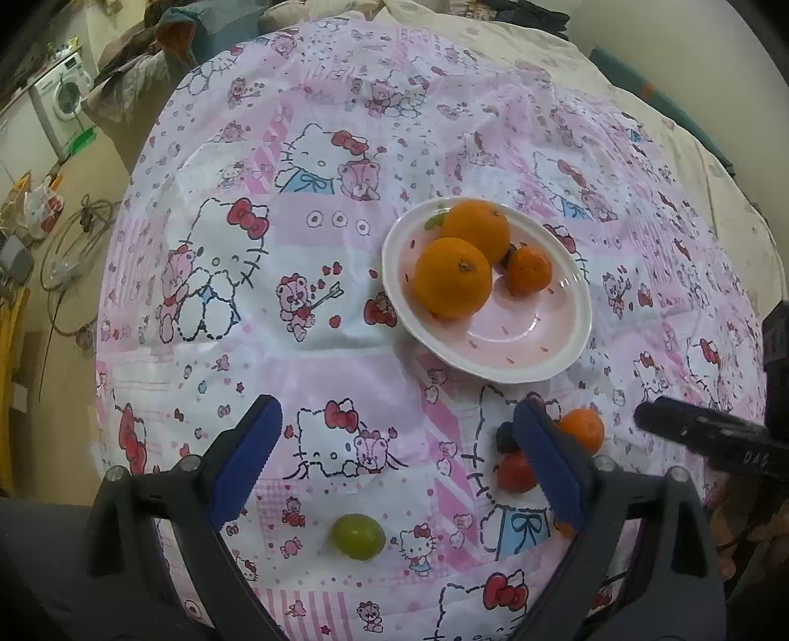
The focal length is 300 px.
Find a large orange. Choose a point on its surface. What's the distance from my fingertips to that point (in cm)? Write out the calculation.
Where the fingertips would meet: pixel (396, 395), depth ≈ 13.1 cm
Large orange: pixel (453, 279), depth ≈ 21.0 cm
Forward = object depth − fingertip depth = 21.0 − 13.1 = 7.9 cm
Right of the fingertips ≈ 4.0 cm
Down from the fingertips ≈ -6.1 cm
Straight-line distance = √(forward² + right² + down²) = √(7.9² + 4.0² + (-6.1)²) = 10.8 cm
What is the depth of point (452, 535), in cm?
16.5
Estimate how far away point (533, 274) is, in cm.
25.0
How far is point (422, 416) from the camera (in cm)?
20.9
